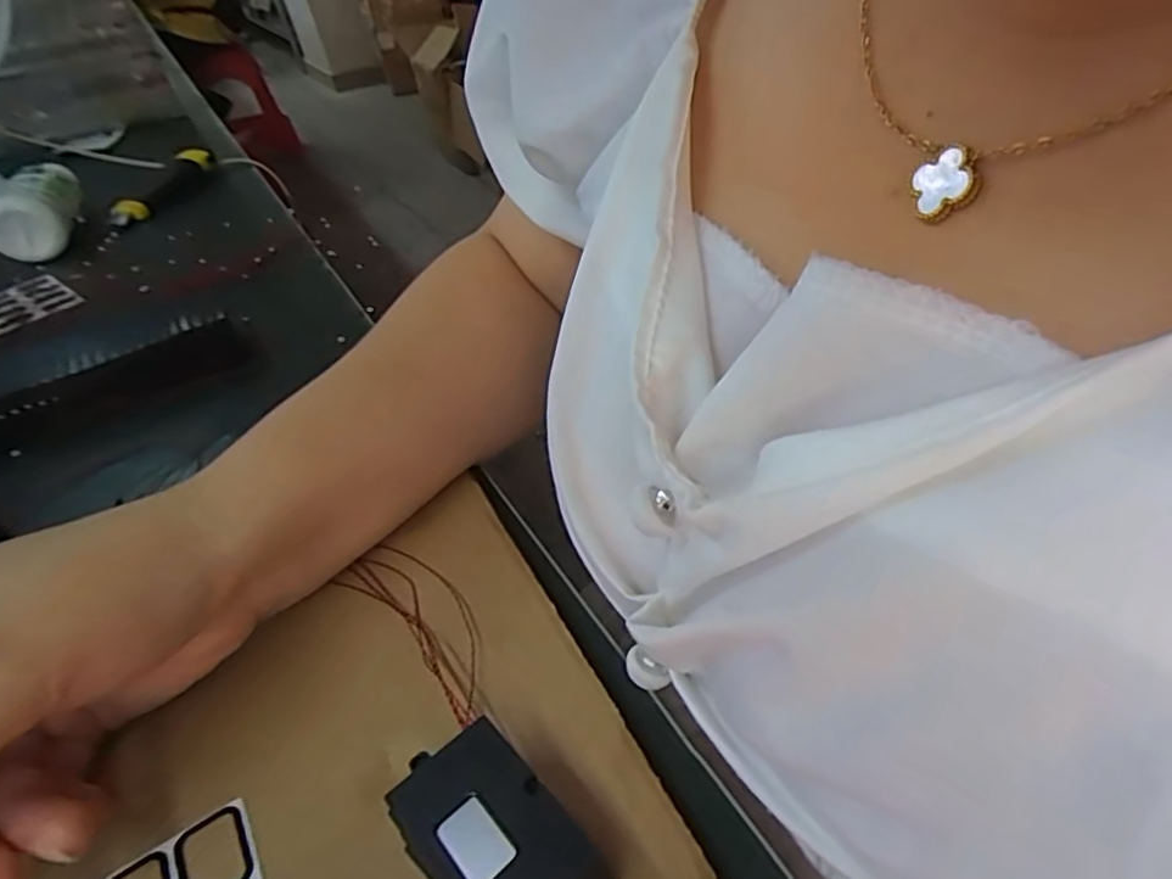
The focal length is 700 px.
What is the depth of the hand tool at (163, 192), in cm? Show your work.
Edges: (112, 227), (209, 149)
Physical span across the view ≈ 11.9 cm
Span in pixels = √((209 - 112)² + (227 - 149)²) = 124 px
Distance from the camera = focal length · physical span / span in pixels = 700 · 11.9 / 124 = 67.2 cm
